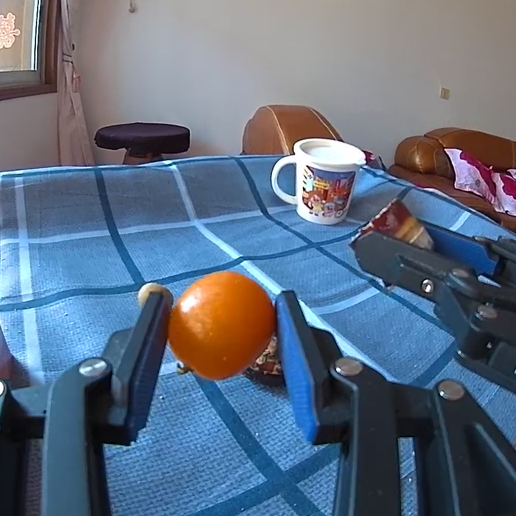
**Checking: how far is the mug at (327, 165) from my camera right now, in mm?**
423

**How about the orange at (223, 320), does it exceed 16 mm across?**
Yep

